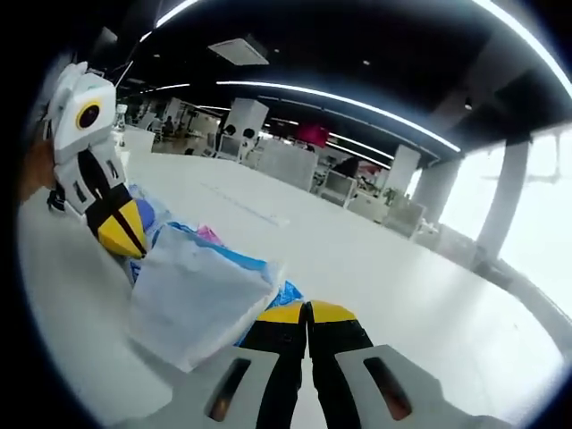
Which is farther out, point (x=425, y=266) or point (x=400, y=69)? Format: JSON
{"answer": "point (x=400, y=69)"}
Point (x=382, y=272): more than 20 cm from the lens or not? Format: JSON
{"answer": true}
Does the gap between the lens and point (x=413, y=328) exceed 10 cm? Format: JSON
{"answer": true}
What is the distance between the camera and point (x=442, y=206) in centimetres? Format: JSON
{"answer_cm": 375.2}
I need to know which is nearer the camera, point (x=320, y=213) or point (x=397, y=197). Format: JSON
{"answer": "point (x=320, y=213)"}
